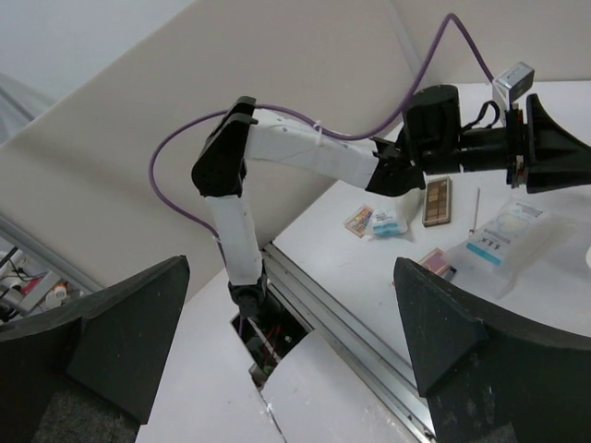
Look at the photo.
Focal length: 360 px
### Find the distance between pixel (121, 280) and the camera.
Roughly 0.861 meters

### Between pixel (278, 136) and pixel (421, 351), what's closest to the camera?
Pixel (421, 351)

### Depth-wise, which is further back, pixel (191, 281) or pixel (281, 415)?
Pixel (191, 281)

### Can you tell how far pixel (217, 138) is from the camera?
Roughly 0.451 meters

